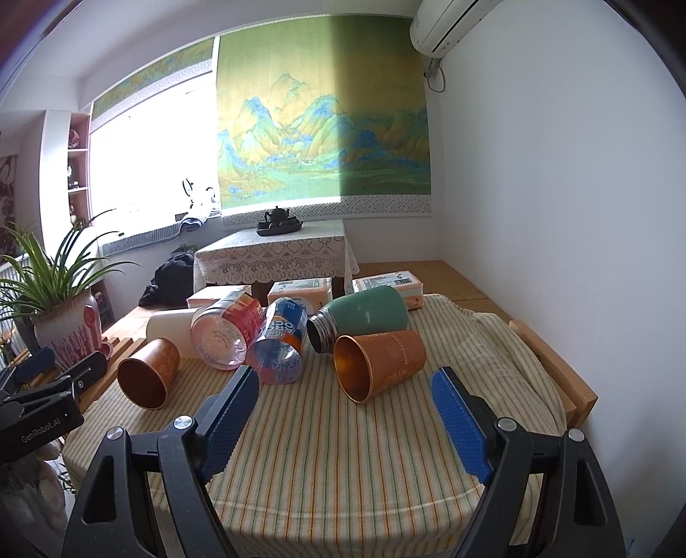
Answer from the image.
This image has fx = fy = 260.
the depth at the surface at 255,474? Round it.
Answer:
It's roughly 18 centimetres from the lens.
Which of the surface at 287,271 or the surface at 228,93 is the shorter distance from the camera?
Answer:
Pretty sure it's the surface at 287,271.
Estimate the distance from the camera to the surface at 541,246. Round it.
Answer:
It's 78 centimetres away.
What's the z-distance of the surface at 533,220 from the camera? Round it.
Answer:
Roughly 80 centimetres.
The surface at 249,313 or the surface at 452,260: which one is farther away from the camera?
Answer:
The surface at 452,260, I'd say.
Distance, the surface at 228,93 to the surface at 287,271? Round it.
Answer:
That's roughly 146 centimetres.
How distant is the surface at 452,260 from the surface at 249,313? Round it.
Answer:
Roughly 161 centimetres.
